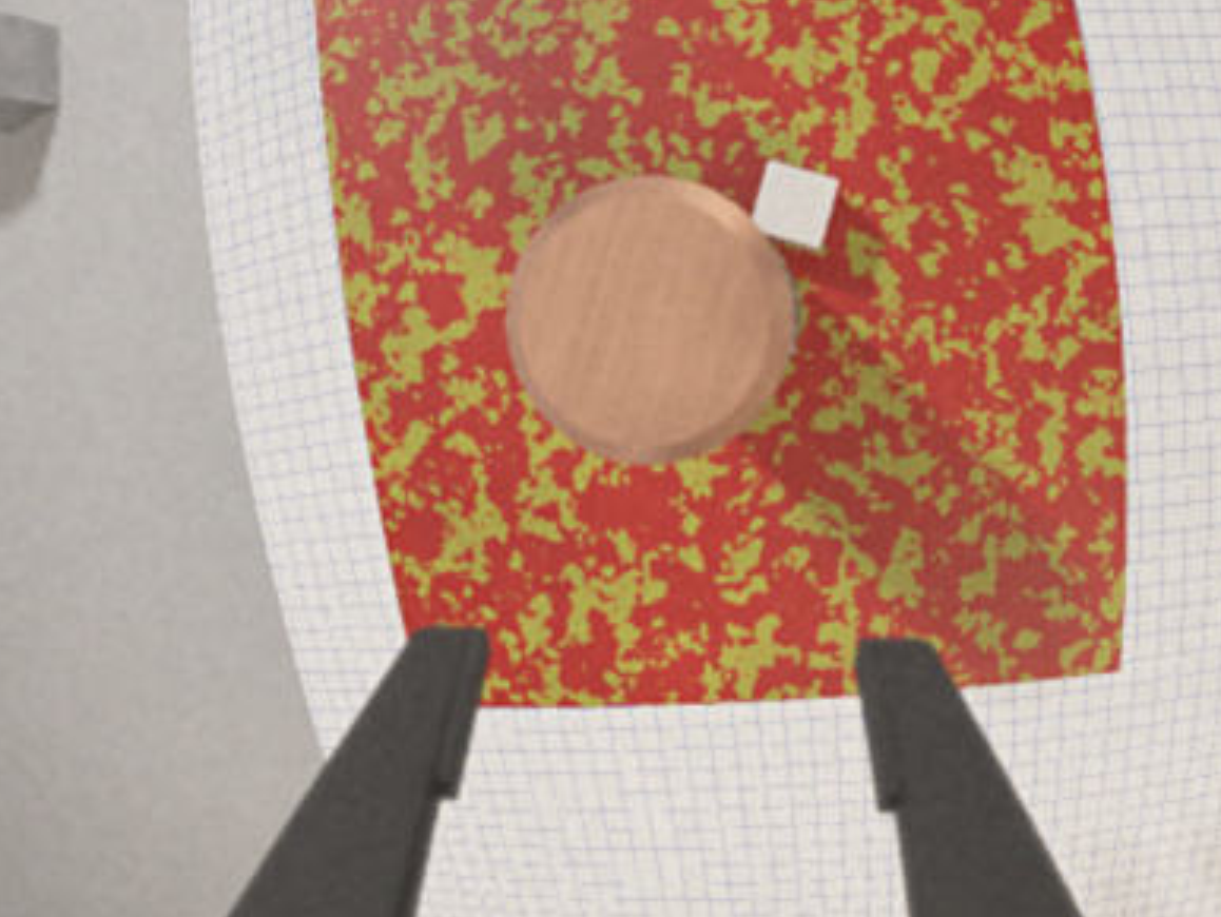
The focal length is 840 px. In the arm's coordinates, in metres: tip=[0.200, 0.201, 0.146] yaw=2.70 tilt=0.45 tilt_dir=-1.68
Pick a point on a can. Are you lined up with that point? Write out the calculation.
Can: at (650, 320)
Going straight down, the gripper lands at: (767, 415)
Gap right in the picture ≈ -0.015 m
Gap up in the picture ≈ 0.034 m
Picture right, in the arm's axes = (cos(yaw), sin(yaw)) = (cos(2.70), sin(2.70)) = (-0.904, 0.427)
Picture up, in the arm's axes = (-sin(yaw), cos(yaw)) = (-0.427, -0.904)
Move = gap right × picture right + gap up × picture up = -0.015 × (-0.904, 0.427) + 0.034 × (-0.427, -0.904) = (-0.001, -0.037) m
New position = tip + move = (0.200, 0.201) + (-0.001, -0.037) = (0.199, 0.164) m
Length of the move = √((-0.001)² + (-0.037)²) = 0.037 m
Lined up (within 0.02 m)? 0.037 ≥ 0.02, so no
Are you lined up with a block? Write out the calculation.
Block: at (795, 207)
Going straight down, the gripper lands at: (767, 415)
Gap right in the picture ≈ 0.007 m
Gap up in the picture ≈ 0.066 m
Picture right, in the arm's axes = (cos(yaw), sin(yaw)) = (cos(2.70), sin(2.70)) = (-0.904, 0.427)
Picture up, in the arm's axes = (-sin(yaw), cos(yaw)) = (-0.427, -0.904)
Move = gap right × picture right + gap up × picture up = 0.007 × (-0.904, 0.427) + 0.066 × (-0.427, -0.904) = (-0.035, -0.057) m
New position = tip + move = (0.200, 0.201) + (-0.035, -0.057) = (0.165, 0.144) m
Length of the move = √((-0.035)² + (-0.057)²) = 0.067 m
Lined up (within 0.02 m)? 0.067 ≥ 0.02, so no
